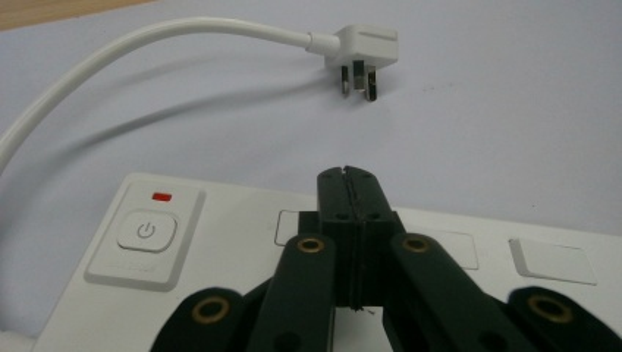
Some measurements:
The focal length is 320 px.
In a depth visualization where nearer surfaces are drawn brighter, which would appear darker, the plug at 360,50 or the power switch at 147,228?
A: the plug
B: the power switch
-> A: the plug
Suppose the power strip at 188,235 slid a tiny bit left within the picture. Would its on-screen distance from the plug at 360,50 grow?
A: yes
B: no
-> A: yes
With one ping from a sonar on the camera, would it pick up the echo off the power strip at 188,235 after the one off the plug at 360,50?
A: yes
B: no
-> B: no
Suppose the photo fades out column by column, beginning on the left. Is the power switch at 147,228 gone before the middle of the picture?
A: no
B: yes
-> B: yes
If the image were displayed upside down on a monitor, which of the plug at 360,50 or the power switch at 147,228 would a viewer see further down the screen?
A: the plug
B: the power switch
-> A: the plug
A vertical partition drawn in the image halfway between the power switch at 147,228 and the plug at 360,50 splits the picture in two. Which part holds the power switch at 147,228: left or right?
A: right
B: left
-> B: left
